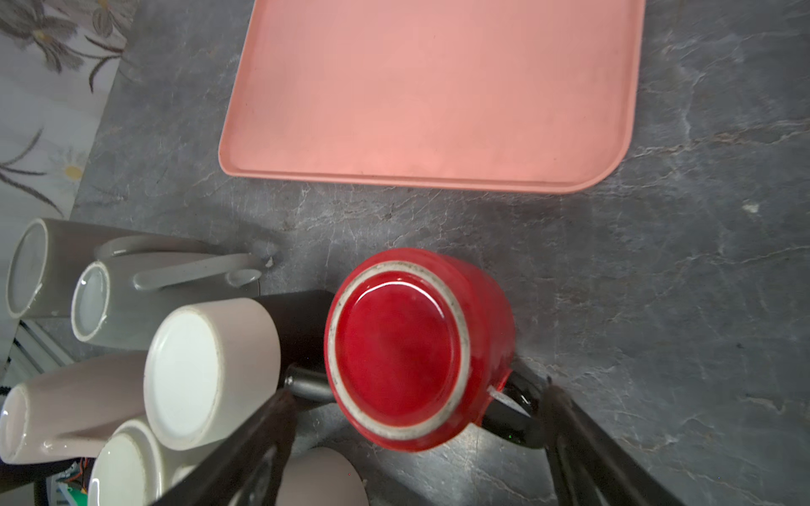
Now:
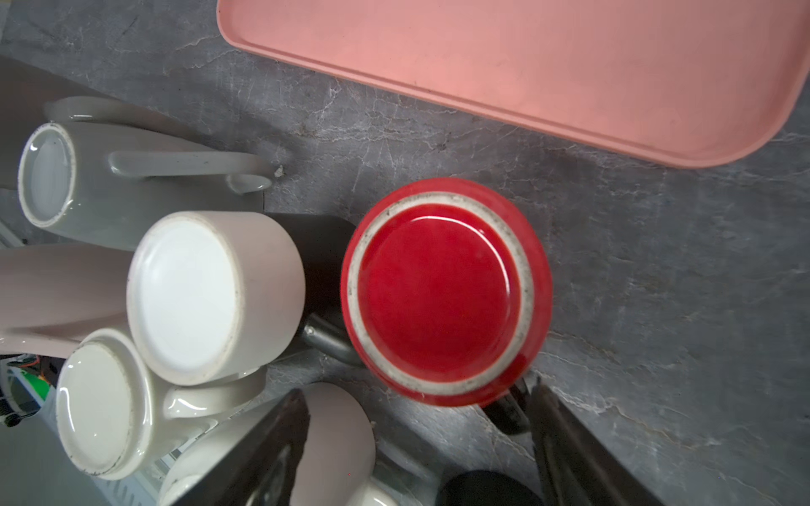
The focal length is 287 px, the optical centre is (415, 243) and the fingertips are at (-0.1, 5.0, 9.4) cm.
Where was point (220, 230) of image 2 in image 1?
[207, 314]
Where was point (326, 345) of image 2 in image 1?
[308, 392]
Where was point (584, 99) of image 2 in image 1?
[486, 157]
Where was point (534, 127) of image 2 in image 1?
[453, 186]
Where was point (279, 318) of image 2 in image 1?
[254, 378]
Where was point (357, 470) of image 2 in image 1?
out of view
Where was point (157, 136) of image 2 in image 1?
[173, 255]
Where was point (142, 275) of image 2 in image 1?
[155, 362]
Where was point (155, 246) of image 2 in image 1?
[164, 337]
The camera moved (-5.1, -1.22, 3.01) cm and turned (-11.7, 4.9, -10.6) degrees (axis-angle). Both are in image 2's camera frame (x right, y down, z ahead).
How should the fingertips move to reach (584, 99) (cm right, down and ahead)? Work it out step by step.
In image 1: (486, 157)
Lens distortion: small
With the camera's turn undone = (486, 157) rotated by (11.7, -4.9, 10.6) degrees = (486, 105)
Shift in x = 486 − 584 = -98 px
Pixels from centre = 486 − 415 = 71 px
Depth = (focal length × move right − pixels from centre × move ahead) / shift = (287 × (-5.1) − 71 × 3.01) / (-98) = (-1463.7 − 213.71) / (-98) = -1677.41 / (-98) = 17.1 cm
Right of the camera ≈ 10.1 cm
Down from the camera ≈ -8.0 cm
Offset = (right, down, depth) − fingertips = (10.1, -8.0, 17.1) − (-0.1, 5.0, 9.4) = (10.2, -13.0, 7.7) cm
Would the fingertips close on that exact spot? no
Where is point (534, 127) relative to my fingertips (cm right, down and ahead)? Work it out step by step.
In image 1: (453, 186)
Lens distortion: small
With the camera's turn undone = (453, 186) rotated by (11.7, -4.9, 10.6) degrees = (446, 129)
Shift in x = 446 − 534 = -88 px
Pixels from centre = 446 − 415 = 31 px
Depth = (focal length × move right − pixels from centre × move ahead) / shift = (287 × (-5.1) − 31 × 3.01) / (-88) = (-1463.7 − 93.31) / (-88) = -1557.01 / (-88) = 17.7 cm
Right of the camera ≈ 7.3 cm
Down from the camera ≈ -6.7 cm
Offset = (right, down, depth) − fingertips = (7.3, -6.7, 17.7) − (-0.1, 5.0, 9.4) = (7.4, -11.7, 8.3) cm
Would the fingertips close on that exact spot? no
